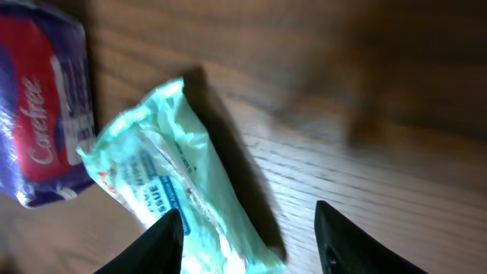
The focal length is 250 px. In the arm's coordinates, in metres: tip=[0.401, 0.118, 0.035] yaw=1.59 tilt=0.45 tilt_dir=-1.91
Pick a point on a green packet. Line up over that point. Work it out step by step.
Green packet: pixel (153, 164)
Where the gripper would land: (274, 180)
Error right in the image ~ -0.053 m
Error up in the image ~ 0.013 m
Image right, in the arm's axes = (cos(yaw), sin(yaw)) = (cos(1.59), sin(1.59)) = (-0.019, 1.000)
Image up, in the arm's axes = (-sin(yaw), cos(yaw)) = (-1.000, -0.019)
Move = error right * image right + error up * image up = -0.053 * (-0.019, 1.000) + 0.013 * (-1.000, -0.019) = (-0.012, -0.053) m
Target = tip + move = (0.401, 0.118) + (-0.012, -0.053) = (0.389, 0.065) m
Length of the move = sqrt((-0.012)**2 + (-0.053)**2) = 0.054 m
Lined up before the move (within 0.02 m)? 0.054 >= 0.02, so no
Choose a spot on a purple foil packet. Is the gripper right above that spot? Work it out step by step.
Purple foil packet: pixel (46, 105)
Where the gripper would land: (274, 180)
Error right in the image ~ -0.132 m
Error up in the image ~ 0.037 m
Image right, in the arm's axes = (cos(yaw), sin(yaw)) = (cos(1.59), sin(1.59)) = (-0.019, 1.000)
Image up, in the arm's axes = (-sin(yaw), cos(yaw)) = (-1.000, -0.019)
Move = error right * image right + error up * image up = -0.132 * (-0.019, 1.000) + 0.037 * (-1.000, -0.019) = (-0.034, -0.133) m
Target = tip + move = (0.401, 0.118) + (-0.034, -0.133) = (0.367, -0.015) m
Length of the move = sqrt((-0.034)**2 + (-0.133)**2) = 0.137 m
Lined up (within 0.02 m)? 0.137 >= 0.02, so no
